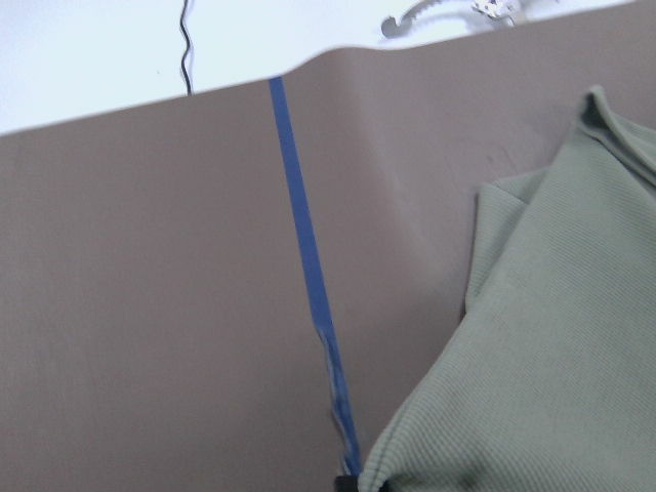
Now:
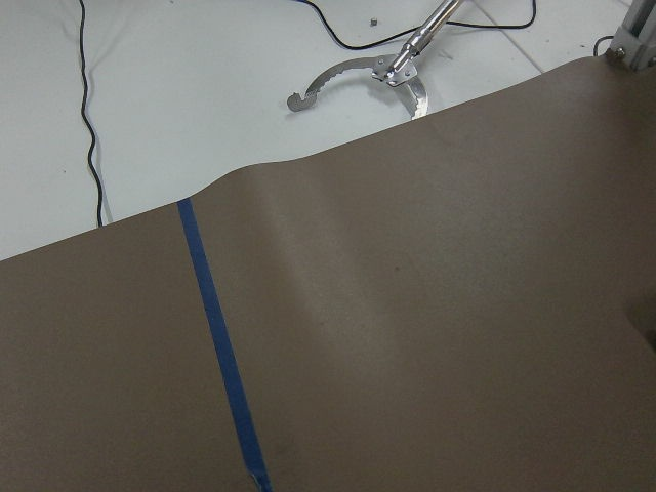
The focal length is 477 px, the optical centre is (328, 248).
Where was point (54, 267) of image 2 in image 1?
[143, 125]
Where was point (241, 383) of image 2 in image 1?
[315, 244]
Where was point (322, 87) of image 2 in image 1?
[419, 16]
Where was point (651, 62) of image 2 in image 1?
out of view
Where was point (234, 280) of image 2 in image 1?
[318, 153]
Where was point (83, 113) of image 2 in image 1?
[181, 22]
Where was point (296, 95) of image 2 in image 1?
[392, 20]
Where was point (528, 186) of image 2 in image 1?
[646, 96]
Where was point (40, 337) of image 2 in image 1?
[123, 183]
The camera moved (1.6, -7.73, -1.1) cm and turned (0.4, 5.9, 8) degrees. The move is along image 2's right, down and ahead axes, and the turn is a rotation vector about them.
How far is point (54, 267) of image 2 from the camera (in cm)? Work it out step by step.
Same point in image 1: (143, 125)
Lens distortion: small
Without the rotation = (143, 125) rotated by (-0.4, -5.9, -8) degrees = (68, 154)
Parallax in y = 154 - 267 = -113 px
Pixels from centre = 154 - 248 = -94 px
Depth = (focal length · move down - pixels from centre · move ahead) / parallax = (477 · (-7.73) - (-94) · (-1.1)) / (-113) = (-3687.21 - 103.4) / (-113) = -3790.61 / (-113) = 33.5 cm
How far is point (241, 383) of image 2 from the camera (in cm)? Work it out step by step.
Same point in image 1: (315, 244)
Lens distortion: small
Without the rotation = (315, 244) rotated by (-0.4, -5.9, -8) degrees = (265, 253)
Parallax in y = 253 - 383 = -130 px
Pixels from centre = 253 - 248 = 5 px
Depth = (focal length · move down - pixels from centre · move ahead) / parallax = (477 · (-7.73) - 5 · (-1.1)) / (-130) = (-3687.21 - (-5.5)) / (-130) = -3681.71 / (-130) = 28.3 cm
